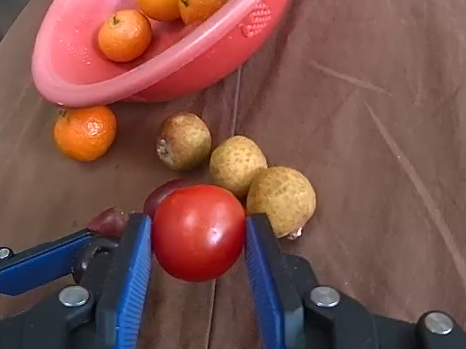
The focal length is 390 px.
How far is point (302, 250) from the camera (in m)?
0.143
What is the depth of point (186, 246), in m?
0.112
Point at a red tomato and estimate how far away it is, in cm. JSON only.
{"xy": [197, 231], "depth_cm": 11.2}
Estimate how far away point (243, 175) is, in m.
0.153
